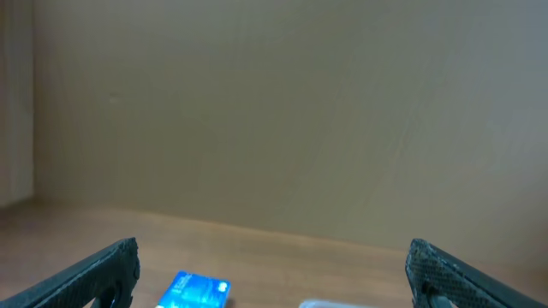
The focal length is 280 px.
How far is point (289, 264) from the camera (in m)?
0.546
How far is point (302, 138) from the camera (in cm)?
61.9
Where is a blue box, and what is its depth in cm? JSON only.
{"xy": [197, 291], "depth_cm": 39.7}
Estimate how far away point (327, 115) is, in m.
0.605
